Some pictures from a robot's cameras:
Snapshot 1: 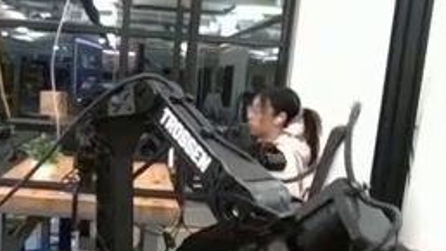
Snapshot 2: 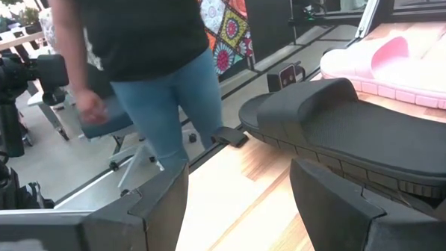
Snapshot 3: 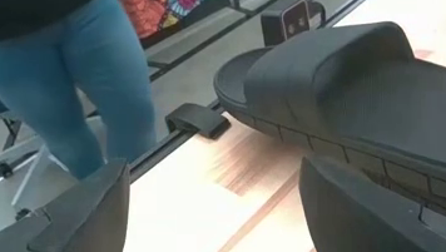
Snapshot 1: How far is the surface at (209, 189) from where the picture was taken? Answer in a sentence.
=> The surface at (209, 189) sits 610 mm from the camera.
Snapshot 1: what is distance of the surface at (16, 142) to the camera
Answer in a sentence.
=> The z-distance from the camera to the surface at (16, 142) is 3478 mm.
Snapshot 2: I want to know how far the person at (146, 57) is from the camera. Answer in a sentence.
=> The photo places the person at (146, 57) at a depth of 690 mm.
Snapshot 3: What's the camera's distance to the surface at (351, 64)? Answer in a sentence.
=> The distance between the camera and the surface at (351, 64) comes out to 259 mm.
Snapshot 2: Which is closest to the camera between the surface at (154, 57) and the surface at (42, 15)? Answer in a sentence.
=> Of the surface at (154, 57) and the surface at (42, 15), nearest the camera position is the surface at (154, 57).
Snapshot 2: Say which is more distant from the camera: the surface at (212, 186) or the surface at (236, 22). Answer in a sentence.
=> Comparing how far the surface at (212, 186) and the surface at (236, 22) are from the camera, the farther is the surface at (236, 22).
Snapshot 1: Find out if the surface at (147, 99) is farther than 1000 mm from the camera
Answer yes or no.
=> no
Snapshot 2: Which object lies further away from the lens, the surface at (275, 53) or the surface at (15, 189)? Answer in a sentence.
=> Looking at the surface at (275, 53) and the surface at (15, 189), the one further back is the surface at (275, 53).
